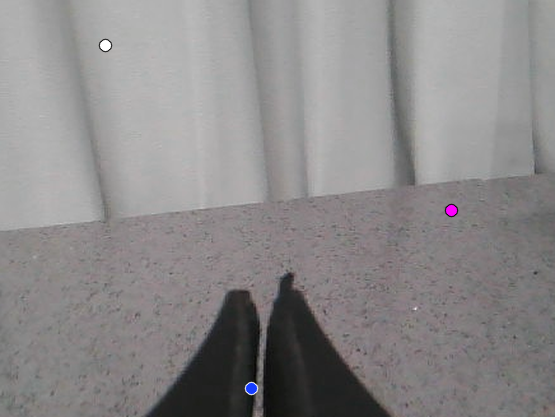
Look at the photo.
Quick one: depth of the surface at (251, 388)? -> approximately 3.3 inches
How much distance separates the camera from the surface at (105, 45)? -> approximately 21.9 inches
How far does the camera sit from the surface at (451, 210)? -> approximately 23.2 inches
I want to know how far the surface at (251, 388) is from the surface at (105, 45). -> approximately 20.6 inches
